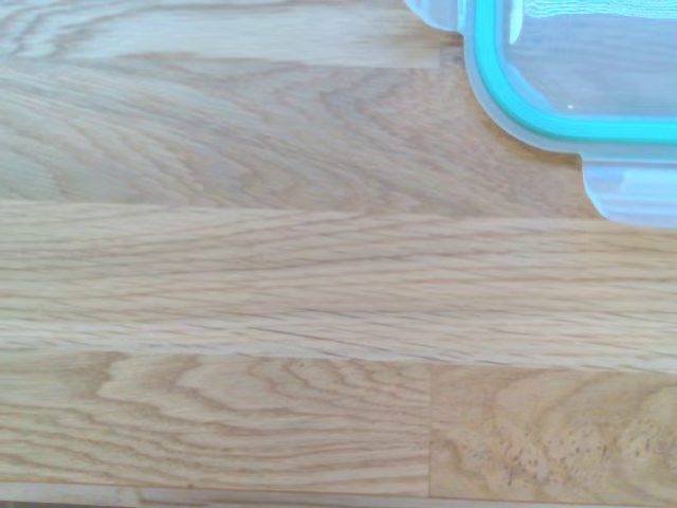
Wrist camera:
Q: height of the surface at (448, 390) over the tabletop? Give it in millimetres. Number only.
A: 0
